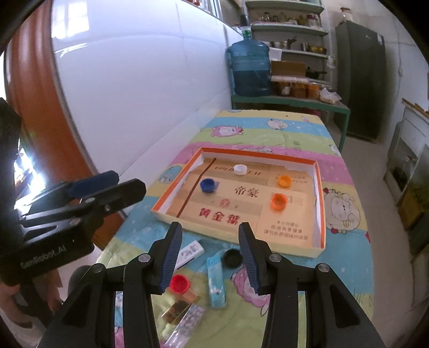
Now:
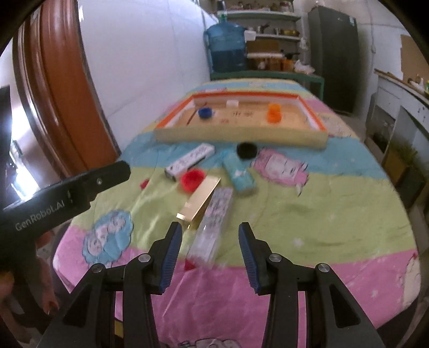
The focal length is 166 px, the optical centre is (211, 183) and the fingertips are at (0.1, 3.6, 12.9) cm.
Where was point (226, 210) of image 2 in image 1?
[194, 325]
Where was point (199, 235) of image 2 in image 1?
[173, 337]
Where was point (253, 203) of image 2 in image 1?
[220, 317]
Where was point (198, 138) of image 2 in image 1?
[192, 230]
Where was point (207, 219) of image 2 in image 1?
[180, 328]
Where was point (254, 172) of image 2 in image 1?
[232, 286]
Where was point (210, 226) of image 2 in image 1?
[181, 333]
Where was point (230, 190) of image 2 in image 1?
[202, 310]
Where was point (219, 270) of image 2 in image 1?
out of view
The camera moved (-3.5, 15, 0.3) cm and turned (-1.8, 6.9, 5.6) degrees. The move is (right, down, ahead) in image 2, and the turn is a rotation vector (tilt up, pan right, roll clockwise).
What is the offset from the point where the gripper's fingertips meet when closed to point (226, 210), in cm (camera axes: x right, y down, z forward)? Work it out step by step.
Same point in image 1: (194, 325)
Lens distortion: too large to triangulate
Depth by eye: about 14.8 cm
Right of the camera = (x - centre x) * depth / focal length = (226 - 211) * 14.8 / 166 = 1.3 cm
Down from the camera = (y - centre y) * depth / focal length = (210 - 183) * 14.8 / 166 = 2.4 cm
Offset = (right, down, depth) - fingertips = (1.3, 2.4, 14.8) - (0.1, 3.6, 12.9) = (1.2, -1.2, 1.9) cm
Between the fingers? no
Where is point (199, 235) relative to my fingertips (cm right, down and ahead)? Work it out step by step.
Same point in image 1: (173, 337)
Lens distortion: too large to triangulate
Depth by eye: about 13.6 cm
Right of the camera: about -1.0 cm
Down from the camera: about 4.5 cm
Offset = (right, down, depth) - fingertips = (-1.0, 4.5, 13.6) - (0.1, 3.6, 12.9) = (-1.1, 0.9, 0.7) cm
Between the fingers? yes
